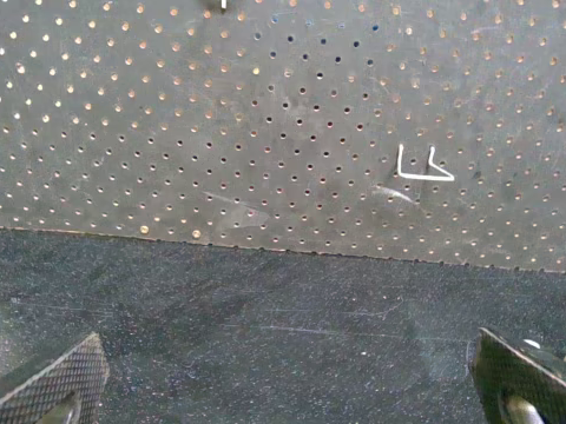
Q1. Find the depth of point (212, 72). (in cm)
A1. 31.4cm from the camera.

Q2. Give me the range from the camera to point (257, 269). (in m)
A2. Its depth is about 0.367m.

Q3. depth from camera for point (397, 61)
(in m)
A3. Roughly 0.305m.

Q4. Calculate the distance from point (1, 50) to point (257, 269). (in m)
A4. About 0.288m, straight-line.

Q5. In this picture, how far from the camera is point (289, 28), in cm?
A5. Around 29.7cm.

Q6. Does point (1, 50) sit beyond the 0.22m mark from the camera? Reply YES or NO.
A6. YES.

